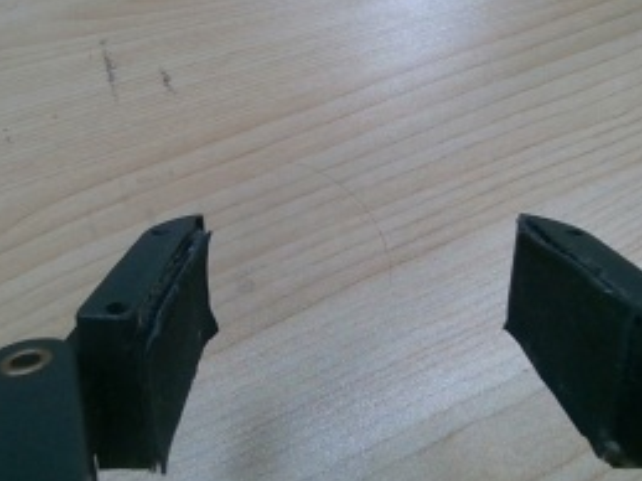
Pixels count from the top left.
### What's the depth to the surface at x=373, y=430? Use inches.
5.4

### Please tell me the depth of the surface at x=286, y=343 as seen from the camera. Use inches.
5.9

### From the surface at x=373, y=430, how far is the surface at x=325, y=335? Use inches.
1.1

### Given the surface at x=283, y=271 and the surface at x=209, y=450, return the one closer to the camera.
surface at x=209, y=450

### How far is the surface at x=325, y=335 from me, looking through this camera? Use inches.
6.0

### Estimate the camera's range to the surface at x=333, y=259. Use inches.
6.5

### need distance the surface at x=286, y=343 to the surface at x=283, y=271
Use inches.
0.9

